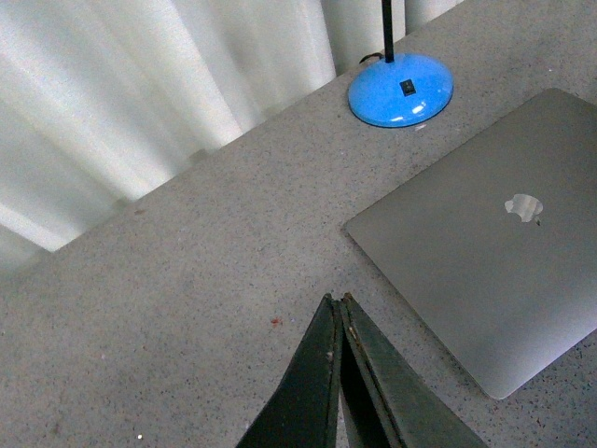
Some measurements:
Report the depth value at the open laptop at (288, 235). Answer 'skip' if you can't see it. skip
Where in the image do you see the laptop, and how far from the camera (in metres)? Answer 'skip' if you can't see it. (485, 234), 0.353 m
